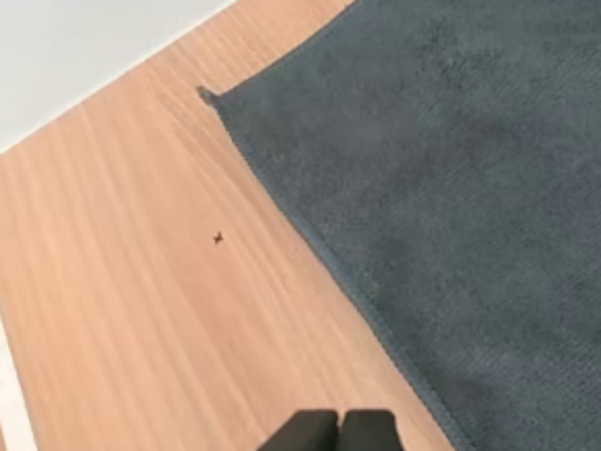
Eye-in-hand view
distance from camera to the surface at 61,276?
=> 36.2cm
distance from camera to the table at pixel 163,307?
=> 33.2cm
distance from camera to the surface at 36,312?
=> 35.8cm
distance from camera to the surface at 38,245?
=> 37.4cm
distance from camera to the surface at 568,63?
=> 30.0cm
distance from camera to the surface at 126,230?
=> 35.8cm
